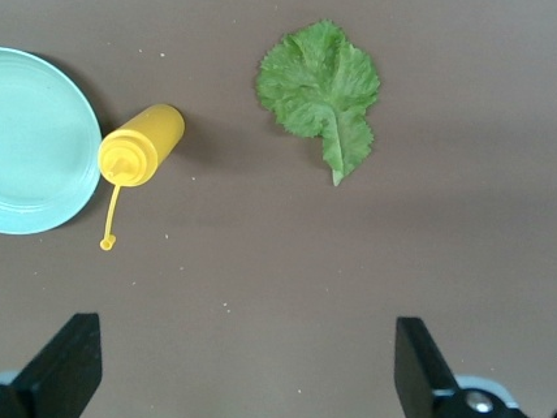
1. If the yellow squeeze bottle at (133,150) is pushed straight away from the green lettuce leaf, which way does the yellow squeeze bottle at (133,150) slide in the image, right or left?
left
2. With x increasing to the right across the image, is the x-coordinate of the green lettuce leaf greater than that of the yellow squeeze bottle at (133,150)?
yes
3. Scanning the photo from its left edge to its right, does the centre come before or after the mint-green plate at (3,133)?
after
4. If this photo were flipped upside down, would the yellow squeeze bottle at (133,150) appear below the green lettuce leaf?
no
